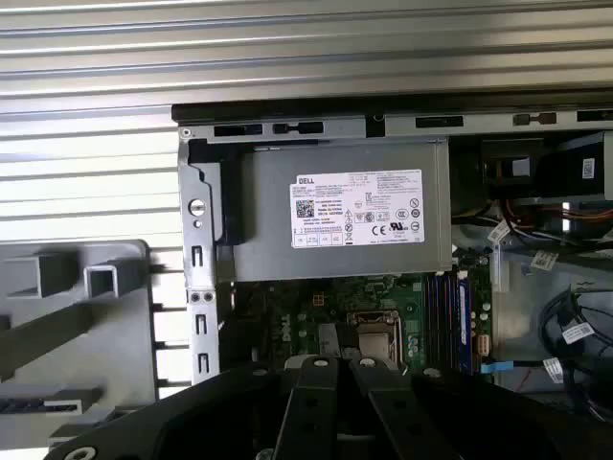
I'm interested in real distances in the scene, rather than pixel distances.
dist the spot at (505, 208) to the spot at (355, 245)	18.2 centimeters
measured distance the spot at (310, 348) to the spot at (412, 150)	22.6 centimeters
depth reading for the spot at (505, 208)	32.9 centimeters
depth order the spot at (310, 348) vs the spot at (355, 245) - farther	the spot at (310, 348)
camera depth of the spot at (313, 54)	36.2 centimeters
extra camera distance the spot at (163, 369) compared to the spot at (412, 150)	16.4 centimeters
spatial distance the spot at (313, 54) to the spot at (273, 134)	19.5 centimeters
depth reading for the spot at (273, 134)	20.9 centimeters
